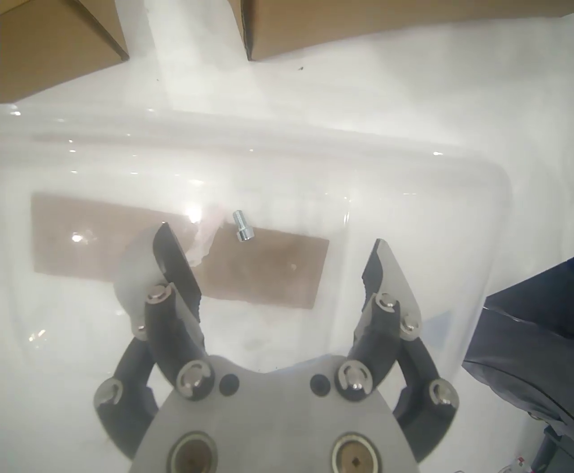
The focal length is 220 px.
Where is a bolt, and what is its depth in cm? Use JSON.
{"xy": [245, 234], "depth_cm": 15.7}
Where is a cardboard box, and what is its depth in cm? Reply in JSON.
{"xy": [70, 28], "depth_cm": 8.8}
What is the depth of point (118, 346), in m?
0.169
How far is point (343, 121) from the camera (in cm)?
15.5
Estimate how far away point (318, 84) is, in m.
0.147
